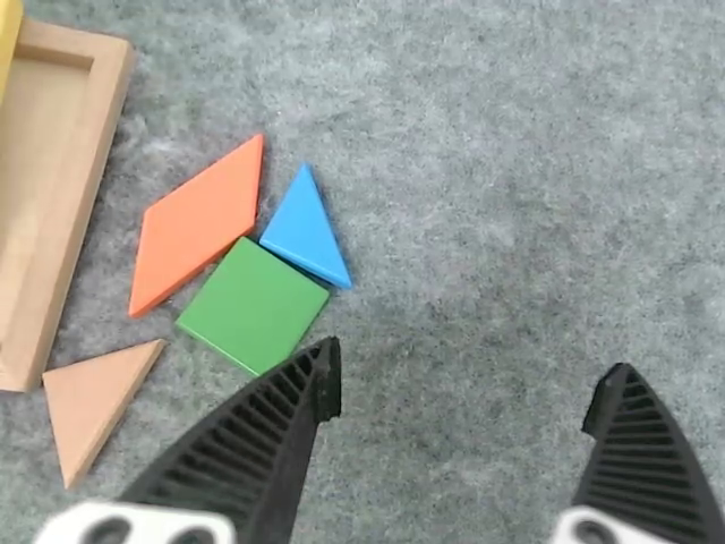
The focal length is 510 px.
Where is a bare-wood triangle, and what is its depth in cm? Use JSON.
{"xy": [94, 397], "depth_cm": 15.4}
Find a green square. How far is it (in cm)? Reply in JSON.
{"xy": [255, 307], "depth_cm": 16.6}
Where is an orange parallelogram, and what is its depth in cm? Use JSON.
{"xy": [195, 238], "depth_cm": 16.9}
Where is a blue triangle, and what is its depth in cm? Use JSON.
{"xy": [304, 230], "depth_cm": 17.5}
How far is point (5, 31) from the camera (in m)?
0.162
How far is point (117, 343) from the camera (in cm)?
16.6
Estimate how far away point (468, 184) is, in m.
0.196
